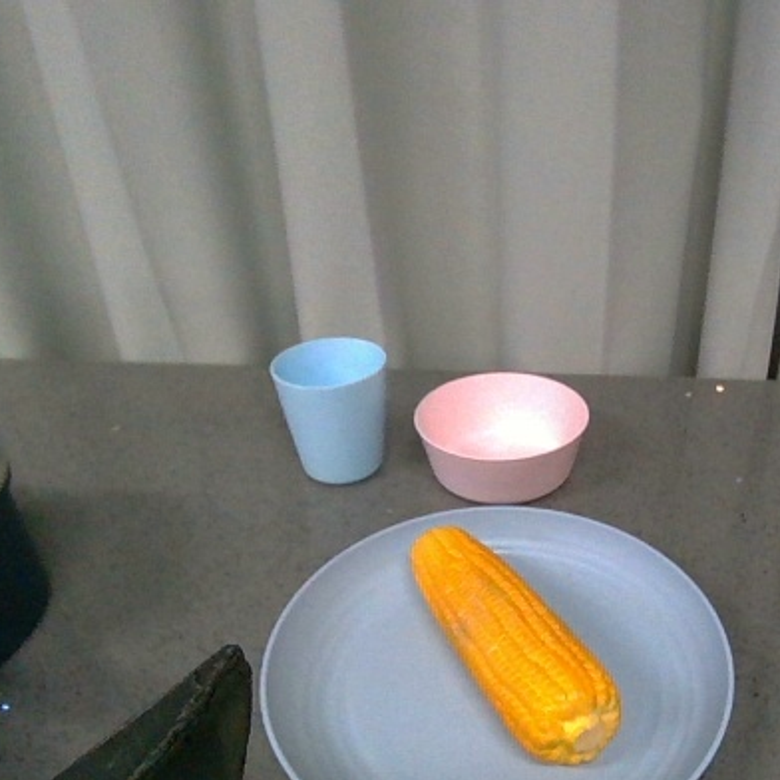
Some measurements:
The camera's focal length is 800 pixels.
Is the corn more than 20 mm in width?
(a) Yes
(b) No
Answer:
a
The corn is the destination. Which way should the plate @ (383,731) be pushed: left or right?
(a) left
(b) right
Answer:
b
